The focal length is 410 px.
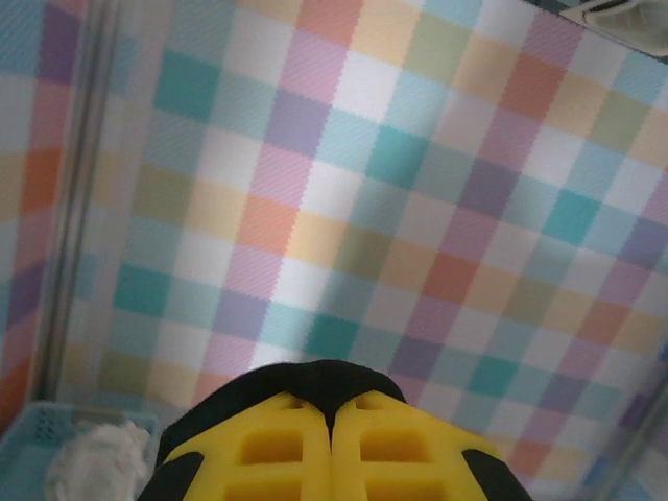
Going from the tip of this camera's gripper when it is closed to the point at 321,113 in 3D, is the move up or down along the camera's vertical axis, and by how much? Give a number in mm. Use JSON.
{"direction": "up", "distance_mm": 254}

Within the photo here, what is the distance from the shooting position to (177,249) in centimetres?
69.1

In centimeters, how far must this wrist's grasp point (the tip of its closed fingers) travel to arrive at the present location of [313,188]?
60.6

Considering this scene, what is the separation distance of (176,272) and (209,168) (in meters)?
0.19

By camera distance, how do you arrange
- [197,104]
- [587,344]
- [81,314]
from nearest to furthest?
[197,104], [81,314], [587,344]

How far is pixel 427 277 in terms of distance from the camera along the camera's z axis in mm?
751

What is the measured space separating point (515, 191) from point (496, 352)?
323 mm

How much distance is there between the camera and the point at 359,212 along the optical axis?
702 millimetres

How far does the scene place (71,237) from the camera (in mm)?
644

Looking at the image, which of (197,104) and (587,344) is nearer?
(197,104)

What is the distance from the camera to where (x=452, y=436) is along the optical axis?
0.219ft

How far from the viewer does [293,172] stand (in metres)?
0.67

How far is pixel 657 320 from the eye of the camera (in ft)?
2.73

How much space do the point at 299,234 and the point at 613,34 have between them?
61.2 centimetres

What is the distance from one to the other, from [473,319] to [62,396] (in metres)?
0.79

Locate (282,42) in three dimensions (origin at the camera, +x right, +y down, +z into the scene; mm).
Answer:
(-68, -314, 610)

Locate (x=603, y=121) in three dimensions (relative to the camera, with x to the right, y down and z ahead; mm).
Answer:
(472, -223, 694)

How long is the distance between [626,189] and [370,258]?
484 millimetres

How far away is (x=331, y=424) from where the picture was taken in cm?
7.2

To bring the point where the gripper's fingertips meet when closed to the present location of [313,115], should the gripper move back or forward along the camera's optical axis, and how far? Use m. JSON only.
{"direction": "forward", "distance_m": 0.553}

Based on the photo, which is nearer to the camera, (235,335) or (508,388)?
(235,335)

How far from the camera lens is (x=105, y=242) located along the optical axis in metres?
0.68

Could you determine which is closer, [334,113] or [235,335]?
[334,113]

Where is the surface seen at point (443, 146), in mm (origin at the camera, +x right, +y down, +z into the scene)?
(191, -175, 681)

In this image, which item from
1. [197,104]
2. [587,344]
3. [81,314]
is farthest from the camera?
[587,344]

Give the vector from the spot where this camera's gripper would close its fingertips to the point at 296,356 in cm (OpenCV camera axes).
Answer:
(-6.0, 16.2, 68.3)

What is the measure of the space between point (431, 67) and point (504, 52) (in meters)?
0.12
